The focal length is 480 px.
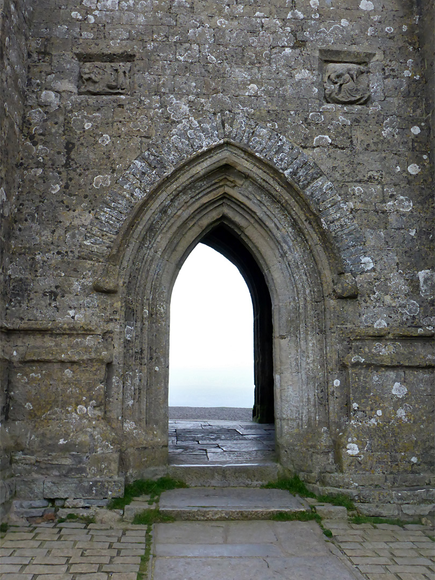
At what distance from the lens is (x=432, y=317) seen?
4.54 meters

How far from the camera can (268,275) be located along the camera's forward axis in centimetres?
495

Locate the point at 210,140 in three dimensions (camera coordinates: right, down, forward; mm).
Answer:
(-66, -1470, 4707)

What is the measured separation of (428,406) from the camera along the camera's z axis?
4387mm

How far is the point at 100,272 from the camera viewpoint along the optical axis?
4.42m

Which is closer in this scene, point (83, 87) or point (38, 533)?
point (38, 533)

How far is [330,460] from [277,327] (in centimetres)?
133

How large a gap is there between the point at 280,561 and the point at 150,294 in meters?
2.50

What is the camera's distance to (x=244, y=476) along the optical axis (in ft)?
14.7

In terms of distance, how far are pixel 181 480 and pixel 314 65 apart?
4.35 metres

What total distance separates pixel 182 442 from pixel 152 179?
9.86 ft

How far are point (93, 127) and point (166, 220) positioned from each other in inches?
45.7

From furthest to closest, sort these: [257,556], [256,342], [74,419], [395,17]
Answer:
[256,342]
[395,17]
[74,419]
[257,556]

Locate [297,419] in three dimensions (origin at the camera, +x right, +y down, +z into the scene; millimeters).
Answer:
(760, 1236, 4566)

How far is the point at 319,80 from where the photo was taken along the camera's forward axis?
4.96 m

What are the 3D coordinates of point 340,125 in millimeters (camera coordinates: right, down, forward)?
(1250, -1676, 4879)

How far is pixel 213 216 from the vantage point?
496cm

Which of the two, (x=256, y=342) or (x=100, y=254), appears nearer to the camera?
(x=100, y=254)

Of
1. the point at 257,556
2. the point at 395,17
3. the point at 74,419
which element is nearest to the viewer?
the point at 257,556

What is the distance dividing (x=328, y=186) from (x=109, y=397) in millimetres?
2894

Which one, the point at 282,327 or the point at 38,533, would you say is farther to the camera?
the point at 282,327

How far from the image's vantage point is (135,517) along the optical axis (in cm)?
382

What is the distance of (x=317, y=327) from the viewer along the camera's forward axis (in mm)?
4641
